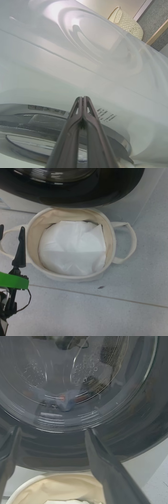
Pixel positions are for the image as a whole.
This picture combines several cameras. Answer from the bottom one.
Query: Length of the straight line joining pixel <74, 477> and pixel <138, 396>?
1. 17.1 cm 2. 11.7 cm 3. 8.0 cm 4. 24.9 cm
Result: 4
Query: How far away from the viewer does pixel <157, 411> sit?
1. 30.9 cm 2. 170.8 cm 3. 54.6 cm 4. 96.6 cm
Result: 1
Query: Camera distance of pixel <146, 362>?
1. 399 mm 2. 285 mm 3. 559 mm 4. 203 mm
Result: 2
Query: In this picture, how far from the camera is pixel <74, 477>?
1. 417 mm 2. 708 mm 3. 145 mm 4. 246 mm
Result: 1
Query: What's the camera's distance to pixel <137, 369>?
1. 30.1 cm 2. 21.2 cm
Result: 1
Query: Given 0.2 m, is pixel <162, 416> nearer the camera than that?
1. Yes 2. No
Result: 2
